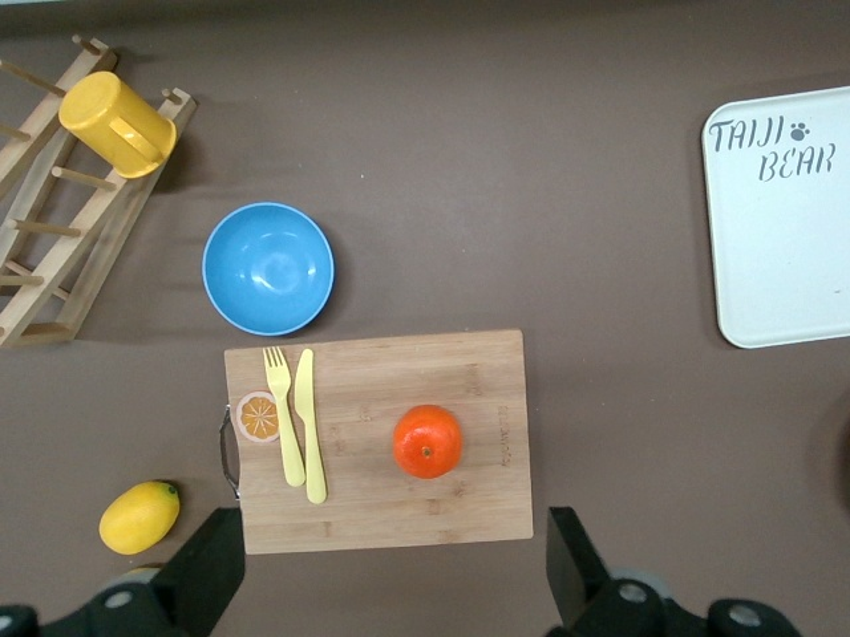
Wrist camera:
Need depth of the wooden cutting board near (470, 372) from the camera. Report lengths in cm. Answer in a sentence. Relative to the camera, the wooden cutting board near (470, 372) sits at a depth of 56.4 cm.
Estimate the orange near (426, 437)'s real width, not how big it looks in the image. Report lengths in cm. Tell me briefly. The breadth of the orange near (426, 437) is about 7.0 cm.
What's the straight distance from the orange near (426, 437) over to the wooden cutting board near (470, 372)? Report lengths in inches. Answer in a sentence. Between the orange near (426, 437) and the wooden cutting board near (470, 372), the distance is 3.6 in.
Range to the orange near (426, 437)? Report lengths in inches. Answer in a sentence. The range from the camera to the orange near (426, 437) is 20.2 in.
